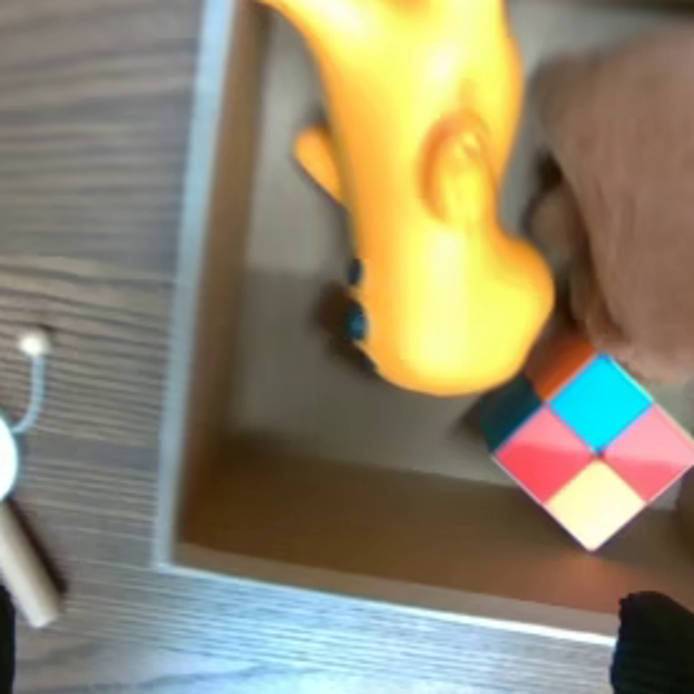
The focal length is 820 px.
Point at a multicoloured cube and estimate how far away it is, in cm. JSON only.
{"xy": [589, 443], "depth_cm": 26.4}
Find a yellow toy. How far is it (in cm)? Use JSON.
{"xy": [406, 31], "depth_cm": 22.3}
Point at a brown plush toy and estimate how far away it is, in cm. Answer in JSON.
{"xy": [690, 119], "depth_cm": 21.7}
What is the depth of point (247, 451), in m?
0.32
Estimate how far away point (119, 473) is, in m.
0.33
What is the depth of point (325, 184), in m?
0.28
